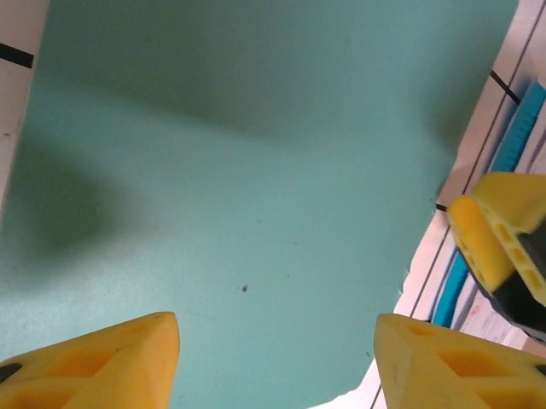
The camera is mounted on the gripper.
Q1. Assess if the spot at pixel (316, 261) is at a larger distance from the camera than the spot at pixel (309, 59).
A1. Yes

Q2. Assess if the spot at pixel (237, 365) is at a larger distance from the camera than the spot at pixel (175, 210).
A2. Yes

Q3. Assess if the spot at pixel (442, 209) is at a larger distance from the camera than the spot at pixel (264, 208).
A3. Yes

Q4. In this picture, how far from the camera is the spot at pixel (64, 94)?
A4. 4.0 inches

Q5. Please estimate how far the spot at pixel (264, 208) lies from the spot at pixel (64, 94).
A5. 3.5 inches

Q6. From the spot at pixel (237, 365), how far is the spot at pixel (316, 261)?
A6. 2.8 inches

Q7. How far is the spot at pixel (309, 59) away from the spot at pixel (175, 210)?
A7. 3.4 inches

